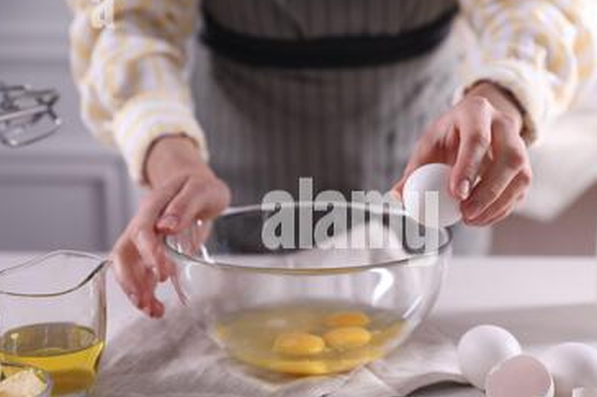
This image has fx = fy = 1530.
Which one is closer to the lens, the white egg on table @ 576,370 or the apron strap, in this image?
white egg on table
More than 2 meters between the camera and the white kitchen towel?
no
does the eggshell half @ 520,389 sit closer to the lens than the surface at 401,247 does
yes
